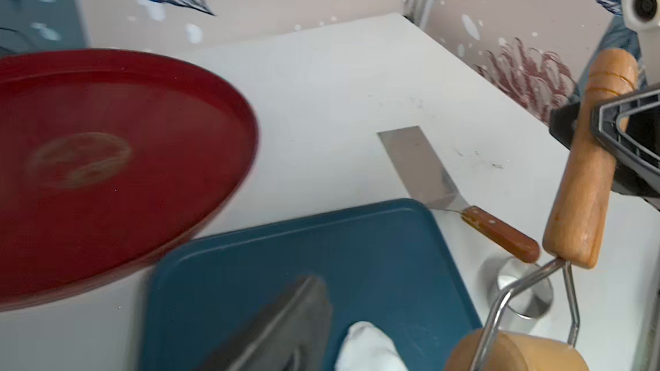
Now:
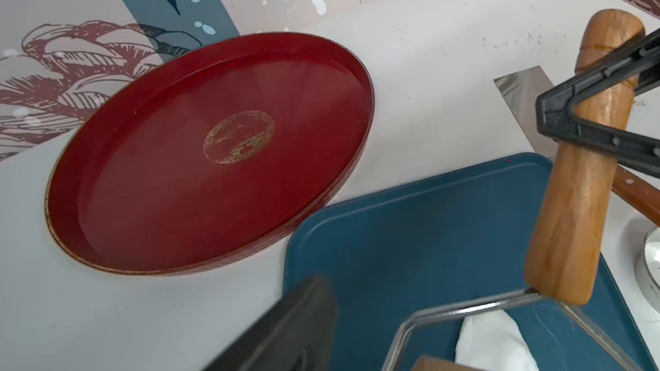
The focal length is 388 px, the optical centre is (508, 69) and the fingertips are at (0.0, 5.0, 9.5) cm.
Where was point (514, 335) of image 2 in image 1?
[390, 348]
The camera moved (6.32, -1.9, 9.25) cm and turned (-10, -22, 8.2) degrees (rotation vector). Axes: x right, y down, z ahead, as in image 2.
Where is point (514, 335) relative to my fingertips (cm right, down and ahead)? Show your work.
Same point in image 1: (390, 348)
Lens distortion: small
Without the rotation = (390, 348) rotated by (10, 22, -8.2) degrees = (578, 253)
Disparity in y = 253 - 335 = -82 px
Pixels from centre = 253 - 69 = 184 px
Depth = (focal length * move down - pixels from centre * move ahead) / disparity = (388 * (-1.9) - 184 * 9.25) / (-82) = (-737.2 - 1702) / (-82) = -2439.2 / (-82) = 29.7 cm
Right of the camera ≈ 0.5 cm
Down from the camera ≈ 19.0 cm
Offset = (right, down, depth) - fingertips = (0.5, 19.0, 29.7) - (0.0, 5.0, 9.5) = (0.5, 14.0, 20.2) cm
Would closing now pinch that exact spot? no
